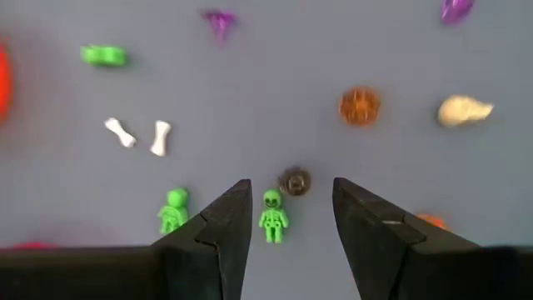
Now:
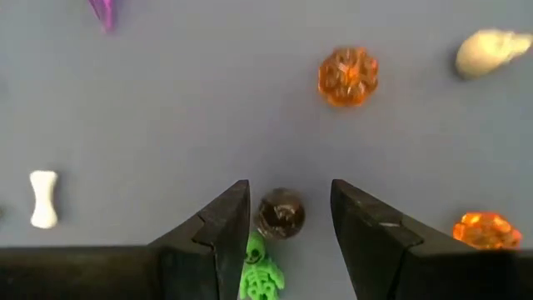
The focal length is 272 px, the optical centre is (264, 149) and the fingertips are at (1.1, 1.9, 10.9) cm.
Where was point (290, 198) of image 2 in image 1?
[303, 172]
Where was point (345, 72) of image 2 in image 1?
[357, 104]
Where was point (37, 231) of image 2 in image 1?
[152, 156]
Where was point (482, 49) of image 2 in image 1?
[453, 110]
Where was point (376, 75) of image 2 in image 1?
[378, 110]
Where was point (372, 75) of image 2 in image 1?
[376, 108]
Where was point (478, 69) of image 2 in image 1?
[449, 122]
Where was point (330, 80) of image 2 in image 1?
[347, 107]
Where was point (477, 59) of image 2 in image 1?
[449, 116]
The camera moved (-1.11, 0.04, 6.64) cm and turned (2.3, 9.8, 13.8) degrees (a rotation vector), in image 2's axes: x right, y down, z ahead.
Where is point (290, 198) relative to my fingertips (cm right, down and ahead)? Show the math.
Same point in image 1: (303, 172)
Lens distortion: small, but the point shifts too little to triangulate reliably
Depth ≈ 10.7 cm
Right of the camera = (x - centre x) · depth / focal length = (290 - 264) · 10.7 / 272 = 1.0 cm
Down from the camera = (y - centre y) · depth / focal length = (198 - 149) · 10.7 / 272 = 1.9 cm
From the fingertips = (right, down, depth) - fingertips = (1.0, 1.9, 10.7) - (1.1, 1.9, 10.9) = (-0.1, 0.0, -0.2) cm
Between the fingers? yes
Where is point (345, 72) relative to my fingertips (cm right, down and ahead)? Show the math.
Same point in image 1: (357, 104)
Lens distortion: small
Without the rotation = (357, 104) rotated by (-2.3, -9.8, -13.8) degrees = (296, 102)
Shift in x = 296 - 345 = -49 px
Pixels from centre = 296 - 264 = 32 px
Depth = (focal length · move right - pixels from centre · move ahead) / shift = (272 · (-1.11) - 32 · 6.64) / (-49) = (-301.92 - 212.48) / (-49) = -514.4 / (-49) = 10.5 cm
Right of the camera = (x - centre x) · depth / focal length = (345 - 264) · 10.5 / 272 = 3.1 cm
Down from the camera = (y - centre y) · depth / focal length = (72 - 149) · 10.5 / 272 = -3.0 cm
From the fingertips = (right, down, depth) - fingertips = (3.1, -3.0, 10.5) - (1.1, 1.9, 10.9) = (2.0, -4.9, -0.4) cm
Between the fingers? no
